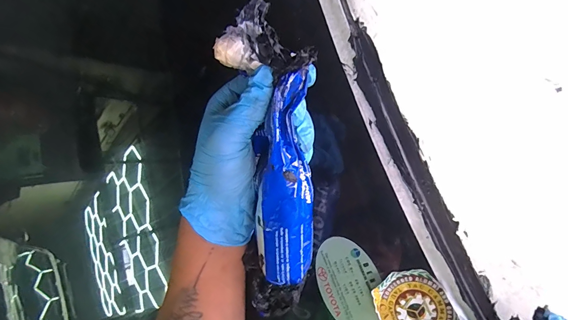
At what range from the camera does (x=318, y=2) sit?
1.088ft

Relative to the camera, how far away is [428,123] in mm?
286

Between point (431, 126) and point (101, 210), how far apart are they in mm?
1557

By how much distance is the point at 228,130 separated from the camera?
9.09 inches

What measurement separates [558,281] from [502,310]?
4.8cm

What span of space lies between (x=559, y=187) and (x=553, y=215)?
23mm

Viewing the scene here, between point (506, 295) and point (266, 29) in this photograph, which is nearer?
point (266, 29)

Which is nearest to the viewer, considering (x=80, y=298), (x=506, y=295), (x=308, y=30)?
(x=506, y=295)

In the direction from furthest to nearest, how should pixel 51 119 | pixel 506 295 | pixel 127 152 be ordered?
pixel 127 152, pixel 51 119, pixel 506 295

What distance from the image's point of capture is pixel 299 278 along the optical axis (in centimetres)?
25.0

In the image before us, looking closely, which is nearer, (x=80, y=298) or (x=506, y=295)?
(x=506, y=295)

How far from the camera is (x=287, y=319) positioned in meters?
0.436

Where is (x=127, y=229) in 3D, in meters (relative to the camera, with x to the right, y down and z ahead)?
(-0.702, 0.310, 1.489)

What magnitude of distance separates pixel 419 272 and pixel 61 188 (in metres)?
1.908

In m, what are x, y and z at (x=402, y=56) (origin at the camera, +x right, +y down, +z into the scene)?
(0.108, -0.093, 0.302)

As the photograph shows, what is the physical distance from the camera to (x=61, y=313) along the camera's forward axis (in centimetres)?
135.2

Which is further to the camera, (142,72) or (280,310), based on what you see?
(142,72)

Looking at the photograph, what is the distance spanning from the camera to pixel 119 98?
4.825 feet

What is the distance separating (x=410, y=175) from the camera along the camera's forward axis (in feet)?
0.916

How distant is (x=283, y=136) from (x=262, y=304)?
0.157 metres

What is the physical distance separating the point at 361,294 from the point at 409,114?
0.163 m

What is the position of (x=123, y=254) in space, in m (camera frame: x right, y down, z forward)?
(-0.702, 0.416, 1.452)

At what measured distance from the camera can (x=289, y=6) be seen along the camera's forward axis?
34.4 cm
